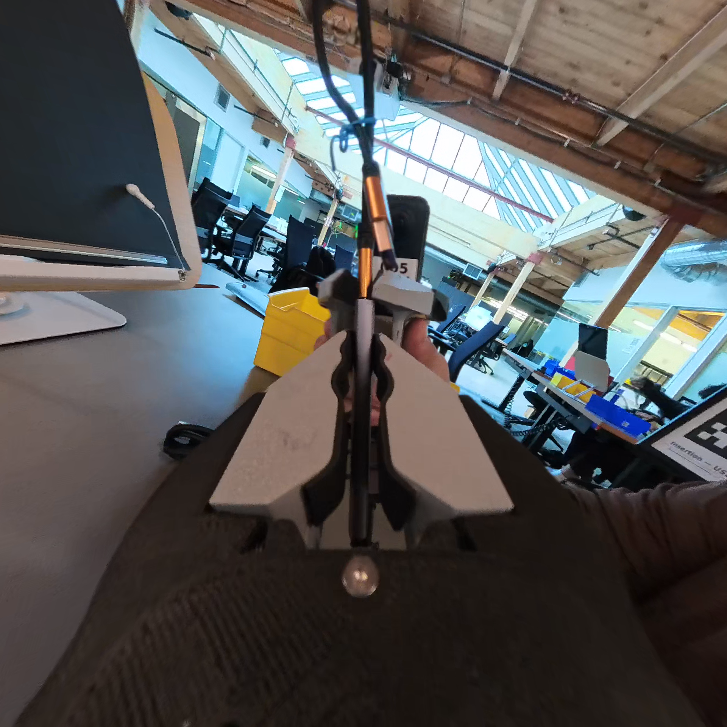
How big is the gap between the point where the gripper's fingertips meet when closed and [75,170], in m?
0.302

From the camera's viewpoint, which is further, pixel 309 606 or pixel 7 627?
pixel 7 627

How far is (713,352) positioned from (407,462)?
5.591 m

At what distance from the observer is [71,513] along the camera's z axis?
171 mm

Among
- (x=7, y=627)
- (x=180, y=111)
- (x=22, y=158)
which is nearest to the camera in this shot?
(x=7, y=627)

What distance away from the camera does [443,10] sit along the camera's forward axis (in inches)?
118.75

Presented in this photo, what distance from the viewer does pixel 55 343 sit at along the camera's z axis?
0.956 feet

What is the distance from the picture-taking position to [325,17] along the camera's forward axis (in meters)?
3.549

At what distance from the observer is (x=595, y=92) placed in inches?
121.07

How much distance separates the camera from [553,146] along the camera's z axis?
3559 millimetres

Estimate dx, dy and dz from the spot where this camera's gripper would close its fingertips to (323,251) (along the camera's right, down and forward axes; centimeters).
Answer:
(-29.8, -81.4, 210.7)

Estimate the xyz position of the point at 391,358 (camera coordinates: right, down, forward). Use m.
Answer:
(0.010, -0.002, 0.111)

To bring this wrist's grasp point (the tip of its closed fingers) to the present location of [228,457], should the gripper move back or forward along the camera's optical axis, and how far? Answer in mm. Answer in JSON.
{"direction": "back", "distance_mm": 78}

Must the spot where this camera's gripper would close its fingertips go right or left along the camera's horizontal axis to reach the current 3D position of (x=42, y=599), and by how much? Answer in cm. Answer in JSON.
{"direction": "left", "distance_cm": 14.3}

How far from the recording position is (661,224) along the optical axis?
363.6cm

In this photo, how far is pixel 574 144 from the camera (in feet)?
11.546

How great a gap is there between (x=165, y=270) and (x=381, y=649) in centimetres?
38.1

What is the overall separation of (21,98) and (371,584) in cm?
38.1

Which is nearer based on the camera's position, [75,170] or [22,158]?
[22,158]

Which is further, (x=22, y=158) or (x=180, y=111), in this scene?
(x=180, y=111)

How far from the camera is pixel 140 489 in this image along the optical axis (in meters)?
0.201

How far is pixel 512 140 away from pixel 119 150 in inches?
181.04

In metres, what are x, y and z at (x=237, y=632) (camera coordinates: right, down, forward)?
(-0.018, 0.039, 0.044)

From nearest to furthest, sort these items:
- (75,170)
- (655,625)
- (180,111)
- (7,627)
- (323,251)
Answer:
1. (7,627)
2. (75,170)
3. (655,625)
4. (180,111)
5. (323,251)

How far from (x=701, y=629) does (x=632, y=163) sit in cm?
485.0

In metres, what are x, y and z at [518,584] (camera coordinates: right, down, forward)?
(0.025, 0.035, 0.049)

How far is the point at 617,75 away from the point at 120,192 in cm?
438.8
